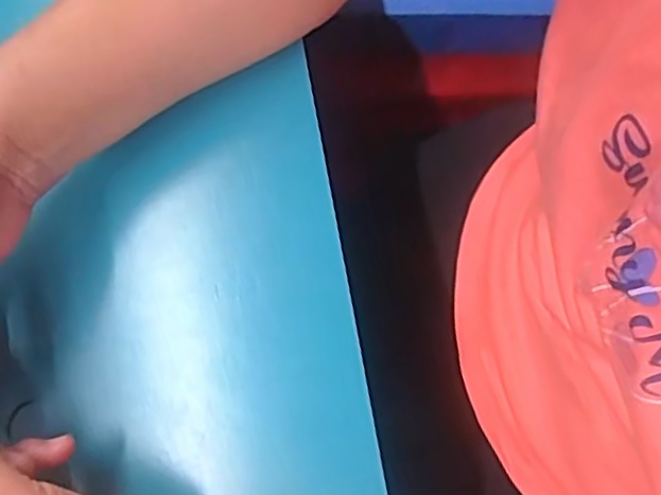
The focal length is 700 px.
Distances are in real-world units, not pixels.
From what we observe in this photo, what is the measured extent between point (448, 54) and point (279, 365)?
393 millimetres

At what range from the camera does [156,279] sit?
33.0cm

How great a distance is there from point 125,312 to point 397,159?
423 millimetres

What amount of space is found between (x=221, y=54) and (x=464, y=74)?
355 millimetres

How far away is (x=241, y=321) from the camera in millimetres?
329

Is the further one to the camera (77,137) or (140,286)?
(140,286)

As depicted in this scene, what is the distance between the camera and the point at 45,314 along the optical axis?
33.6 cm

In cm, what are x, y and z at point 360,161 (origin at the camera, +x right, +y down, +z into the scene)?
(2.8, -8.4, 70.1)

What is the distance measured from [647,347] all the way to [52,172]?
0.811ft

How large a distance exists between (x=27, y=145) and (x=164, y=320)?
0.321 ft

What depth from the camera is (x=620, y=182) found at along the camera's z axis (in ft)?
0.91

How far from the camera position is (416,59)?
2.150 feet

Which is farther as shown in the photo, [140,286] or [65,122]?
[140,286]

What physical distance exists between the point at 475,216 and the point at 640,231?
0.22 meters

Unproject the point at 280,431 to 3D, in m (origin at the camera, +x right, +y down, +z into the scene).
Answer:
(-0.024, 0.085, 0.318)

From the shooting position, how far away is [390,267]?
58.8cm

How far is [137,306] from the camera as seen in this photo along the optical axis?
1.071 ft

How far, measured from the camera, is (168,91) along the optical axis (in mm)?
316

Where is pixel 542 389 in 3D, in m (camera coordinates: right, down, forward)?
(0.123, 0.084, 0.416)

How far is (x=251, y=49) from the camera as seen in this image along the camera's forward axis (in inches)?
12.89
